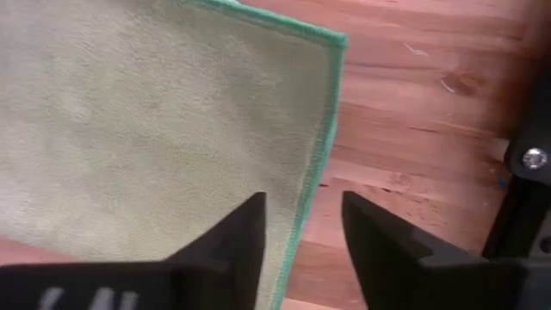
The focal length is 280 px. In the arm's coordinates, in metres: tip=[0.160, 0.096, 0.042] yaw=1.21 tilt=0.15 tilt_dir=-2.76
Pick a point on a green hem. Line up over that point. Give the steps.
Green hem: at (325, 146)
Spot straight below the gripper: (308, 163)
Offset right in the image ≈ 0.010 m
Offset up in the image ≈ 0.010 m
Image right, in the arm's axes = (cos(yaw), sin(yaw)) = (cos(1.21), sin(1.21)) = (0.353, 0.936)
Image up, in the arm's axes = (-sin(yaw), cos(yaw)) = (-0.936, 0.353)
Move = offset right * image right + offset up * image up = 0.010 * (0.353, 0.936) + 0.010 * (-0.936, 0.353) = (-0.006, 0.013) m
New position = tip + move = (0.160, 0.096) + (-0.006, 0.013) = (0.154, 0.109) m
Distance to move = sqrt((-0.006)^2 + 0.013^2) = 0.014 m
Lined up before moving (within 0.02 m)? 0.014 < 0.02, so yes
